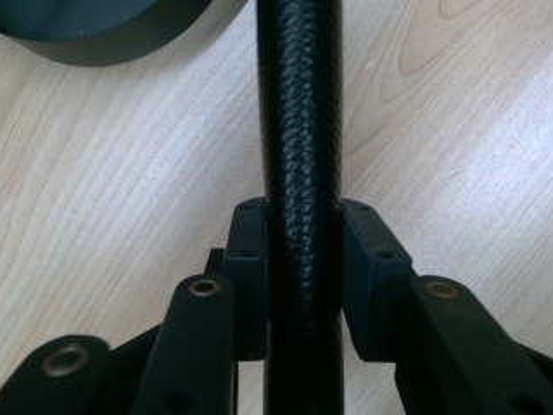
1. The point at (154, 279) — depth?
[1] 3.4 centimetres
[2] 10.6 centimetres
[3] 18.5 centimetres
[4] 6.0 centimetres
3
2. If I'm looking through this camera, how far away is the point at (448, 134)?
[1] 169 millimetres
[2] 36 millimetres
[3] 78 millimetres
1
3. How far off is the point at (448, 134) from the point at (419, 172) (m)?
0.021 metres
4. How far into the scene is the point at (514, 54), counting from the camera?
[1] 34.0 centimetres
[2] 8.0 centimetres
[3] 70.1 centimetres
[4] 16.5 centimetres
4
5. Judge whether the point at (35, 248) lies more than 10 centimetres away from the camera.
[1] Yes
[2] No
1
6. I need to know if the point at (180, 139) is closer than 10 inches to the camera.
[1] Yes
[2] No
1
